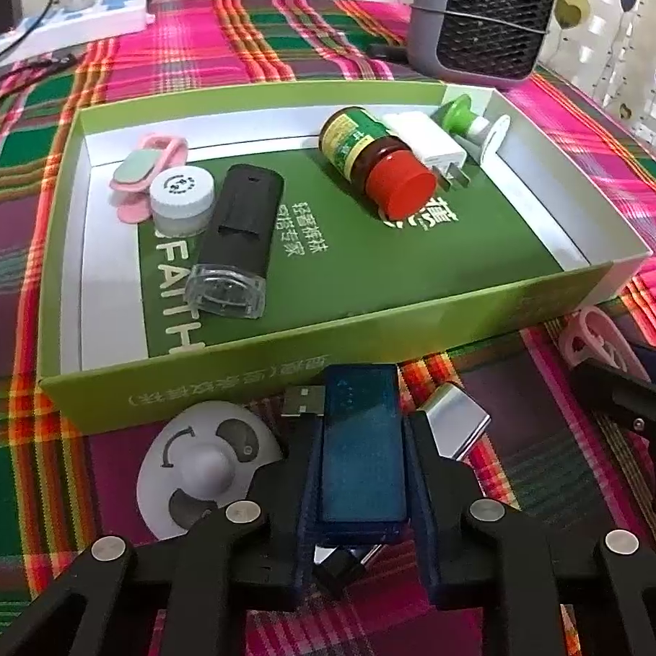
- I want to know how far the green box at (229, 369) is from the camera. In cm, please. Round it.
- Roughly 12 cm.
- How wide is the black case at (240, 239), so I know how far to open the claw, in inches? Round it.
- Roughly 1 in.
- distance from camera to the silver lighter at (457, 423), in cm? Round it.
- Roughly 14 cm.
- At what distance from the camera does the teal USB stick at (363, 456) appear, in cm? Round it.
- Roughly 11 cm.
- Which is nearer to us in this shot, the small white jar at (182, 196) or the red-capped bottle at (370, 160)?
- The small white jar.
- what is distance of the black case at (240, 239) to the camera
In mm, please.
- Roughly 147 mm.
